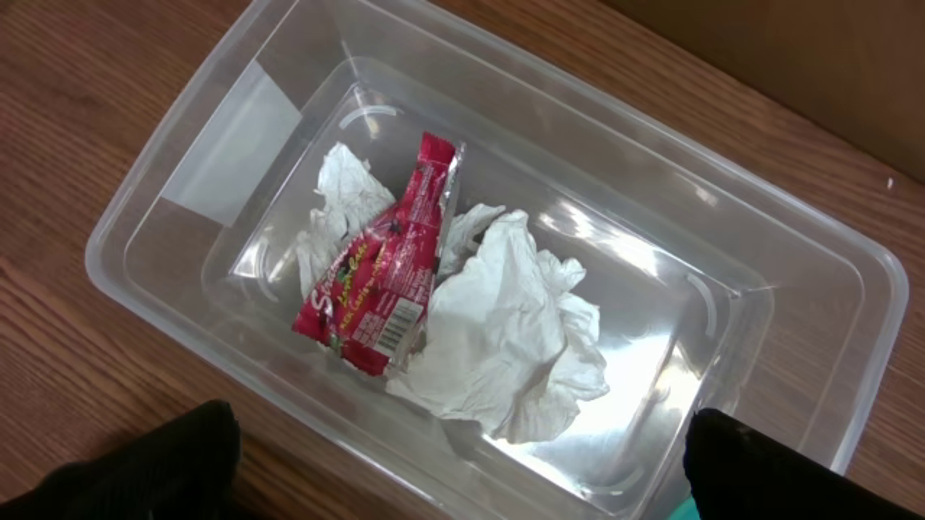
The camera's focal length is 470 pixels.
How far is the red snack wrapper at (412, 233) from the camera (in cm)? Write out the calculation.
Actual size ≈ 12.6 cm
Endpoints: (339, 353), (457, 161)
Size in the image = √((457 - 339)² + (353 - 161)²) = 225 px
Depth = focal length × actual size / size in the image = 470 × 12.6 / 225 = 26.3 cm
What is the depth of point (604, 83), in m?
0.322
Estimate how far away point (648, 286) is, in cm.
30.0
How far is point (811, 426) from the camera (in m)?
0.201
